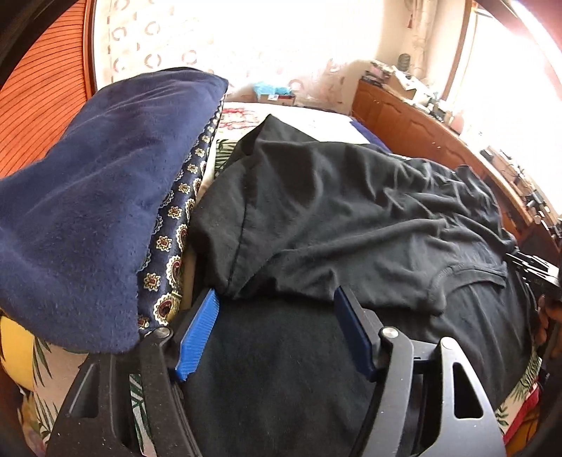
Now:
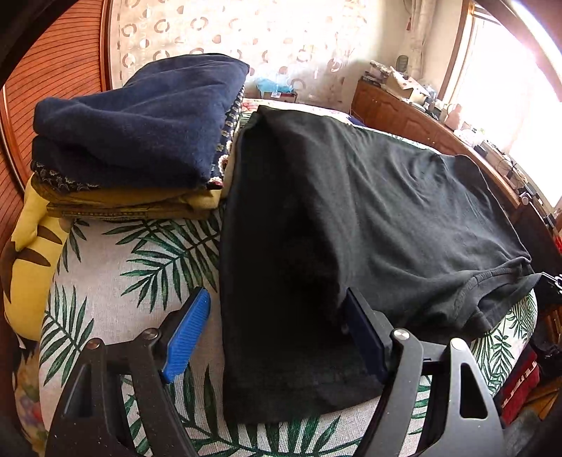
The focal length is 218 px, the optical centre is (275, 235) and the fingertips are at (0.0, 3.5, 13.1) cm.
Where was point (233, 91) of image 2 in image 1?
[180, 148]
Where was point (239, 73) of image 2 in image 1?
[202, 101]
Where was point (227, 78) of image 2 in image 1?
[171, 123]
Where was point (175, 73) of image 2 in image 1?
[107, 119]
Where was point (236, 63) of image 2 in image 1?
[206, 82]
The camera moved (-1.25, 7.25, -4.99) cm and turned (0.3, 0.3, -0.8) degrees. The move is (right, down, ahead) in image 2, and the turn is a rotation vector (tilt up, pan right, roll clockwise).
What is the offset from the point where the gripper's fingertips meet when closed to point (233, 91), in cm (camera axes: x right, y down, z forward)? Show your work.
Match in image 1: (180, 148)
Lens distortion: too large to triangulate
Depth ≈ 14.8 cm
Right of the camera ≈ -3.5 cm
Down from the camera ≈ -11.9 cm
From the fingertips = (right, down, depth) - fingertips = (-3.5, -11.9, 14.8) - (0.0, 3.5, 13.1) = (-3.5, -15.4, 1.7) cm
If I closed now, would that point be between the fingertips? no
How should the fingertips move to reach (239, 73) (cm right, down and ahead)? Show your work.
Match in image 1: (202, 101)
Lens distortion: noticeable, but triangulation still works here
Corrected for the turn = (202, 101) rotated by (-0.3, -0.3, 0.8) degrees = (203, 101)
Disparity in x = 203 - 239 = -36 px
Pixels from centre = 203 - 275 = -72 px
Depth = (focal length · move right - pixels from centre · move ahead) / disparity = (218 · (-1.25) - (-72) · (-4.99)) / (-36) = (-272.5 - 359.28) / (-36) = -631.78 / (-36) = 17.5 cm
Right of the camera ≈ -3.8 cm
Down from the camera ≈ -16.7 cm
From the fingertips = (right, down, depth) - fingertips = (-3.8, -16.7, 17.5) - (0.0, 3.5, 13.1) = (-3.8, -20.2, 4.4) cm
If I closed now, would that point be between the fingertips? no
